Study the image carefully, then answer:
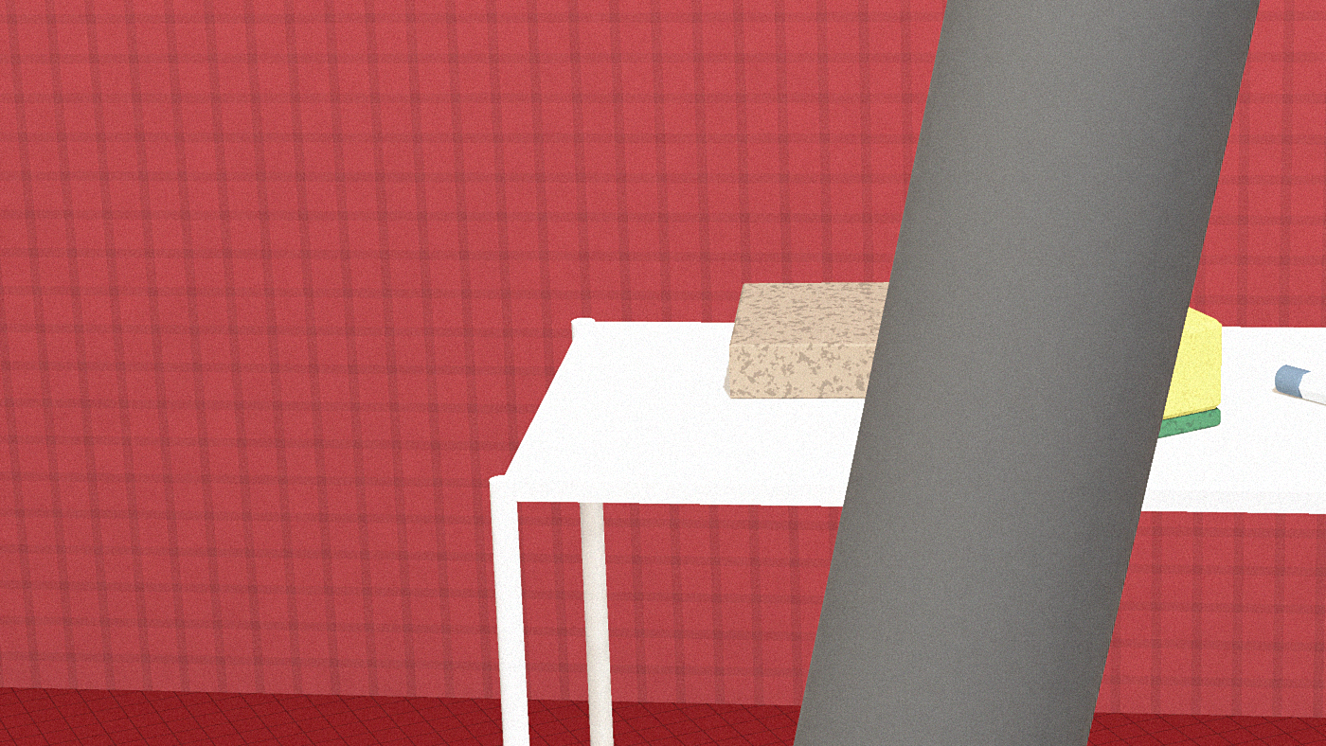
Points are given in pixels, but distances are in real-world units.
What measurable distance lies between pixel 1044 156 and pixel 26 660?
3.098 m

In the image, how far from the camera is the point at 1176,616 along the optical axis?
11.144 feet

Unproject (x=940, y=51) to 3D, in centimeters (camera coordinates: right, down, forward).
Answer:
(4.2, -4.8, 57.1)

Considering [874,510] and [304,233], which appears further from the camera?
[304,233]

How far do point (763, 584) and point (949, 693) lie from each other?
9.398 feet

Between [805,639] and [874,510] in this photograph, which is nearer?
[874,510]

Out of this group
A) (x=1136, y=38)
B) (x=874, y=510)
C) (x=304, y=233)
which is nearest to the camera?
(x=1136, y=38)

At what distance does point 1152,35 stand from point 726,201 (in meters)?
2.783

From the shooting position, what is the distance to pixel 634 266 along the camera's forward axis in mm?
3361

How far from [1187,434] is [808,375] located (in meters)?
0.133

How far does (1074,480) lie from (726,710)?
2913 mm

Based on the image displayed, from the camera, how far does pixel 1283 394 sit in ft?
4.288

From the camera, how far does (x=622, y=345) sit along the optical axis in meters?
1.384

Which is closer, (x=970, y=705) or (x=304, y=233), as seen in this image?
(x=970, y=705)

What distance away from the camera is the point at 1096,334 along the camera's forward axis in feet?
1.848

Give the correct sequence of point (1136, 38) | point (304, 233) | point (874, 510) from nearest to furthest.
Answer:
point (1136, 38), point (874, 510), point (304, 233)

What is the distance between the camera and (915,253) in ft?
1.879

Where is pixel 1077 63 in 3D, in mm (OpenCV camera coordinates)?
(60, -44, 550)

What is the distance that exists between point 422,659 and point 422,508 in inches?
5.84

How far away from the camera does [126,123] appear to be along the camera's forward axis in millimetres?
3383

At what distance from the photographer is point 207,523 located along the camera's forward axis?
3.498 metres

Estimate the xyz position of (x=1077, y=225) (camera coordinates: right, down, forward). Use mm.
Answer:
(60, -21, 557)

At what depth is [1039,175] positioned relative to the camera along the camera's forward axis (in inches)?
21.87
